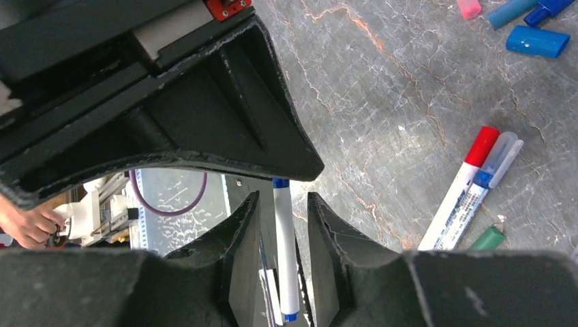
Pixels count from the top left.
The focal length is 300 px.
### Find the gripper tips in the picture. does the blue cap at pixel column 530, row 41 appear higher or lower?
higher

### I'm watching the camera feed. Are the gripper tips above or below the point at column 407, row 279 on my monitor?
above

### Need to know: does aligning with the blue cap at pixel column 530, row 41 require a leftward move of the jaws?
no

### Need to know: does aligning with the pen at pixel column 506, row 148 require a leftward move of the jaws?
no

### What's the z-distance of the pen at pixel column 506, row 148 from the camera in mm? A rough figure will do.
209 millimeters

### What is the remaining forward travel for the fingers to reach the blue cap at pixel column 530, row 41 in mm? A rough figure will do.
108 millimeters

